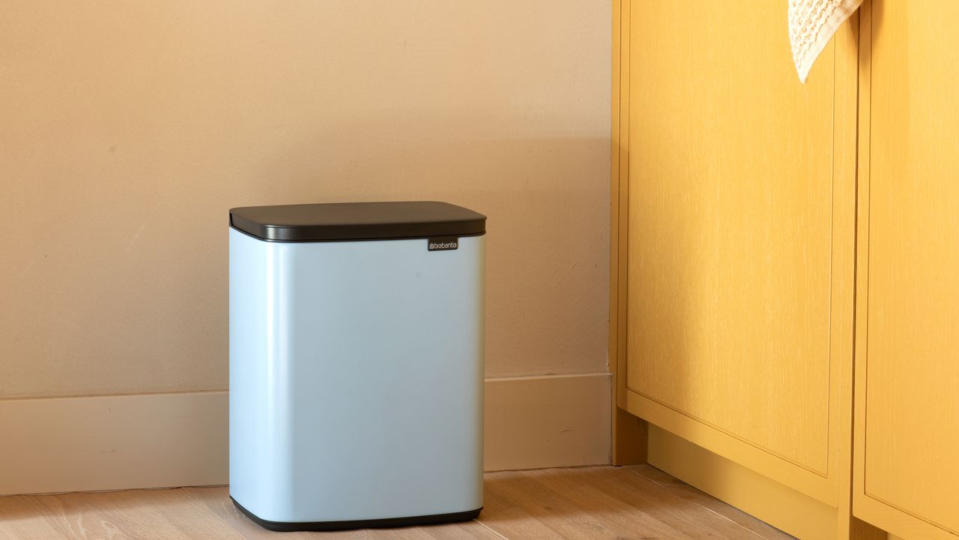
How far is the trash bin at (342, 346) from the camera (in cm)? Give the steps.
Opposite edges: (357, 203), (357, 527)
Physical span ≈ 37.8 cm
Span in the image = 527 - 203 = 324 px
Focal length ≈ 2450 px
Distance = focal length * physical span / span in the image = 2450 * 37.8 / 324 = 285.8 cm
